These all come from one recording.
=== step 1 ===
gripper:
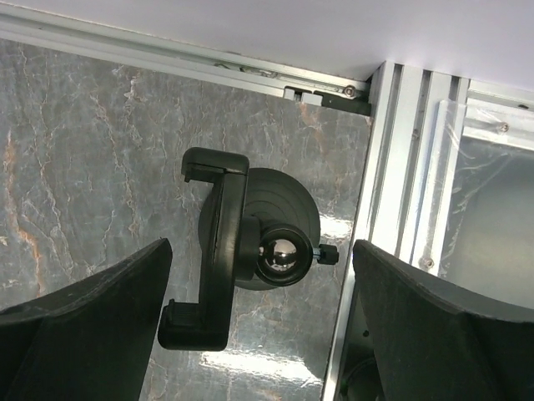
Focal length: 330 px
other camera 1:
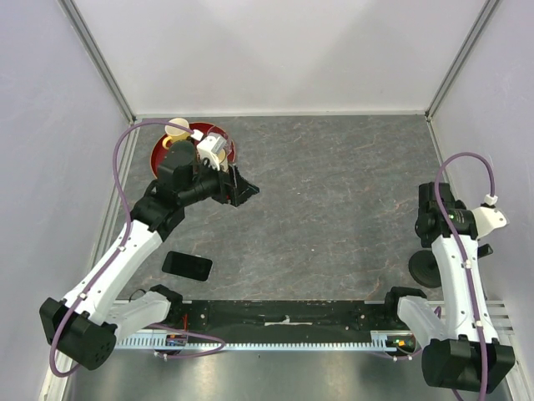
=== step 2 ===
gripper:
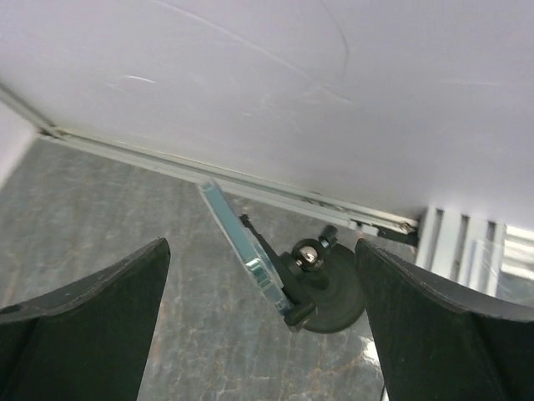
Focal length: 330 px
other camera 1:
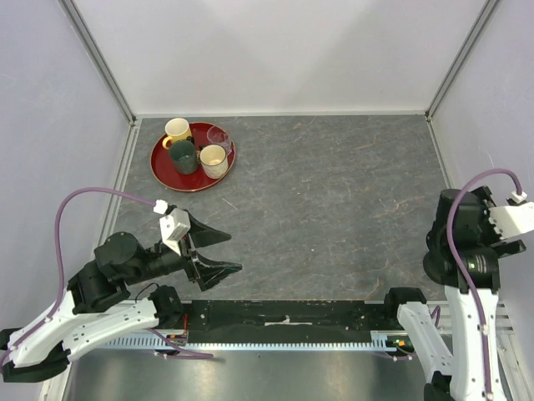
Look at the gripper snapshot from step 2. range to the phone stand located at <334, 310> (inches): 15.0
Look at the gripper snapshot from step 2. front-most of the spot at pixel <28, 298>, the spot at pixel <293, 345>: spot at pixel <293, 345>
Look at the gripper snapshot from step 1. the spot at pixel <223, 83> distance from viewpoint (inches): 12.5
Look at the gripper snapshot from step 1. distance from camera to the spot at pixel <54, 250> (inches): 11.8
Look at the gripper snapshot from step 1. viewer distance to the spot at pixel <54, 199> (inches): 11.8
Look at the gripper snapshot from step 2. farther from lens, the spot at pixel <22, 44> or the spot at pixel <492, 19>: spot at pixel <22, 44>
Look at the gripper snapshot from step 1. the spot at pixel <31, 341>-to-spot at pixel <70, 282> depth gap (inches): 9.4
